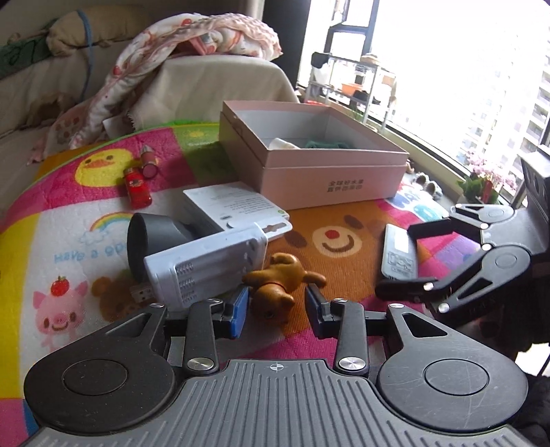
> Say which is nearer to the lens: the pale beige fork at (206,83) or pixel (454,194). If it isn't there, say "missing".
missing
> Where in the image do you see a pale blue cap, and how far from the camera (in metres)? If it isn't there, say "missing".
missing
